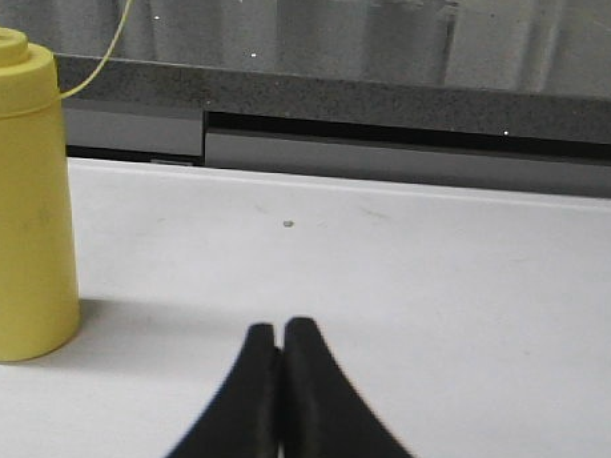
Are the camera and the spot at pixel <129, 221> separated by more than 1 meter? Answer: Nope
Let me know the depth of the spot at pixel <171, 213>. (Unit: metres) Just the number. Answer: 0.515
What's the z-distance of the spot at pixel <56, 284> from the camera? (Unit: metres) Just the number. Answer: 0.361
Nearer to camera: the spot at pixel <470, 376>, or the spot at pixel <419, 159>? Answer: spot at pixel <470, 376>
Depth reading at the spot at pixel <40, 364>? (Unit: metres) Just the number. Answer: 0.359
what is distance of the spot at pixel <578, 338> to the camera
(Unit: metres) Just the number. Answer: 0.420
Can you estimate how far the spot at pixel <129, 221> is from the spot at pixel <578, 338>? (Unit: metres) Just the number. Answer: 0.322
